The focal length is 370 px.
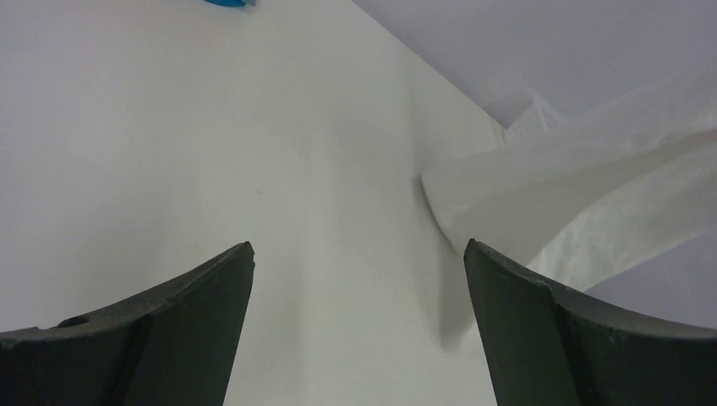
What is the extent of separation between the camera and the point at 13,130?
0.227 metres

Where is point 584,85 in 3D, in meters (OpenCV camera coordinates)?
(0.480, -0.262, 0.792)

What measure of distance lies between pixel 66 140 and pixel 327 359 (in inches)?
10.05

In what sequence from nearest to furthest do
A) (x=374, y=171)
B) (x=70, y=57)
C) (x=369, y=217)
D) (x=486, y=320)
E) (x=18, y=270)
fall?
(x=486, y=320) < (x=18, y=270) < (x=70, y=57) < (x=369, y=217) < (x=374, y=171)

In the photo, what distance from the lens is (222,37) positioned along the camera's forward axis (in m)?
0.374

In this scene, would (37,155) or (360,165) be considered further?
(360,165)

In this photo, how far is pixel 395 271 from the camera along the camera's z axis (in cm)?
41.8

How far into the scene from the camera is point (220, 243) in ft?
0.952

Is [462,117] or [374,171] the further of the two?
[462,117]

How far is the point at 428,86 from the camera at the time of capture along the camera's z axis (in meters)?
0.666

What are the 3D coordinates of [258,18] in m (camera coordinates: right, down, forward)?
(-0.124, -0.217, 0.422)

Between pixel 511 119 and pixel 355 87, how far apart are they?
20.98 inches

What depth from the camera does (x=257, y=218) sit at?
322mm

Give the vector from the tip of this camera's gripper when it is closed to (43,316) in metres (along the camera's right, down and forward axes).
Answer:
(-0.179, 0.045, 0.055)

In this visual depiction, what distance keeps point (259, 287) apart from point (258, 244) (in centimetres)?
3.6

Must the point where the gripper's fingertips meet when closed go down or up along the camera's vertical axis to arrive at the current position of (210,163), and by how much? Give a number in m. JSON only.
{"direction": "up", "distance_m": 0.053}

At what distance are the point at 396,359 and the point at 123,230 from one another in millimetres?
270

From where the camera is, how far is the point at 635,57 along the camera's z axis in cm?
73.2

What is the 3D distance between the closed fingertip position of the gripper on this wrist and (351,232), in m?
0.245

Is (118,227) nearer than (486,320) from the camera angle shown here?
No

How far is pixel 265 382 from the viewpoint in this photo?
0.274 metres

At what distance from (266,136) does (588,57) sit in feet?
2.286

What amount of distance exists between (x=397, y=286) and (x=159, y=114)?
28.7cm

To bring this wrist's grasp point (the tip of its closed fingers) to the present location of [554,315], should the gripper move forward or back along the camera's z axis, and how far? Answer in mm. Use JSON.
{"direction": "back", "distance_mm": 69}

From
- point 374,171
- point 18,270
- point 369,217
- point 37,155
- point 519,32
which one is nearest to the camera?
point 18,270

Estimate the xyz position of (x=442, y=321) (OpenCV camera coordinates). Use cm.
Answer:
(9.4, 14.1, 44.1)

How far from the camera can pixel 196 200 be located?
290 millimetres
